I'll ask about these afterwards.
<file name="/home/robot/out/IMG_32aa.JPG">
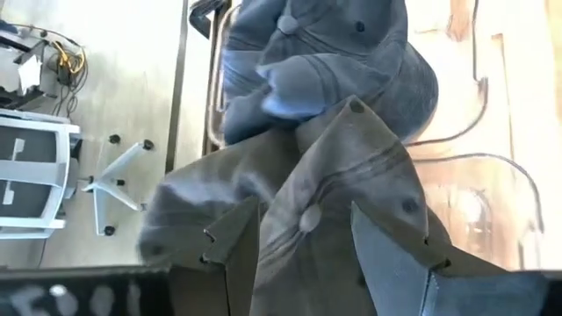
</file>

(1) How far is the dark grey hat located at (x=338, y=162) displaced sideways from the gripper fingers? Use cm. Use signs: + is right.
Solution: 2.5
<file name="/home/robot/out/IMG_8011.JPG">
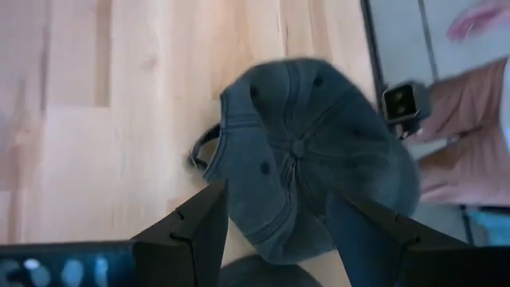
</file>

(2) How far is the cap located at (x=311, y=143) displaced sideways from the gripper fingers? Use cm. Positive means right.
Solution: 4.4
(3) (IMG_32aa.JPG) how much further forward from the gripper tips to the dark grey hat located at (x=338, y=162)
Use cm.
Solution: 7.6
